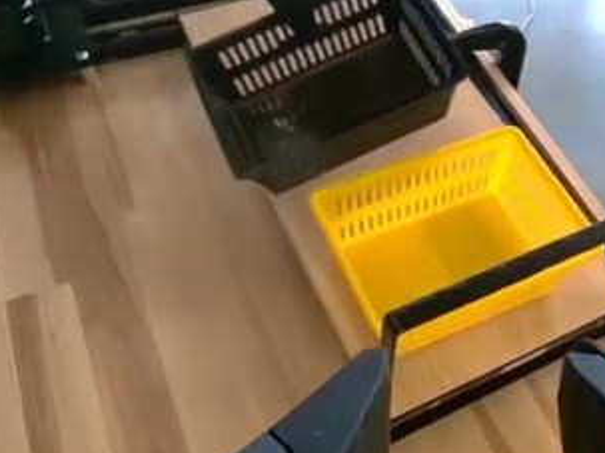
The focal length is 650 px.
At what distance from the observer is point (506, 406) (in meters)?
0.424

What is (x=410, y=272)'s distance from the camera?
44.9 centimetres

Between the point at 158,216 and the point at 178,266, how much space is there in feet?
0.169

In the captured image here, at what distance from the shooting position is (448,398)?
39.8 cm

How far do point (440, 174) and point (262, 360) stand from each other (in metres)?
0.179

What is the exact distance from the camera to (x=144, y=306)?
489 mm

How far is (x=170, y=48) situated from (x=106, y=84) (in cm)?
7.1

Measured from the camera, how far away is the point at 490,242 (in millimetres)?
456

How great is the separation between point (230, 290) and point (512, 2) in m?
1.954

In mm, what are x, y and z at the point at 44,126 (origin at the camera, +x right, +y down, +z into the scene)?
(-214, -83, 600)

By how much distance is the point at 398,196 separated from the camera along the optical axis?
1.467 ft

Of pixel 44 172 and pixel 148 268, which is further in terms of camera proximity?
pixel 44 172

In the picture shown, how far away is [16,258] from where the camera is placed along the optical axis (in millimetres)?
519

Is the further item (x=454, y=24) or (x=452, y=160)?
(x=454, y=24)

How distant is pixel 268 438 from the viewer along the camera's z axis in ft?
0.239

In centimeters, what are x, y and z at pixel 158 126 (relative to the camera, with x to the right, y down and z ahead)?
(-12.0, -8.5, 59.7)

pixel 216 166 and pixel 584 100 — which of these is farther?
pixel 584 100

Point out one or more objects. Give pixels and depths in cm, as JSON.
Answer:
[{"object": "yellow basket", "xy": [446, 230], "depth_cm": 46.5}]
